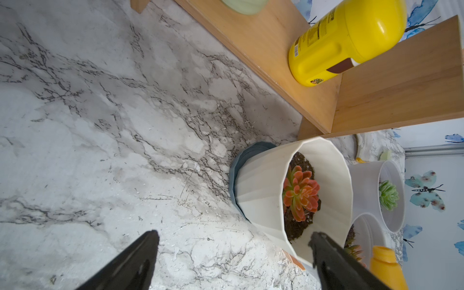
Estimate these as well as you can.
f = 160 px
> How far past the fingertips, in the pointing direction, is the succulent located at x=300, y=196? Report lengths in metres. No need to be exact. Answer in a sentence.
For the fingertips to be even with the succulent located at x=300, y=196, the arm must advance 0.09 m.
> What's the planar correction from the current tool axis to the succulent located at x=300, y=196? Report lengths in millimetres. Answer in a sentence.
The alignment correction needed for the succulent located at x=300, y=196 in the gripper's frame is 80 mm to the right and 50 mm down.
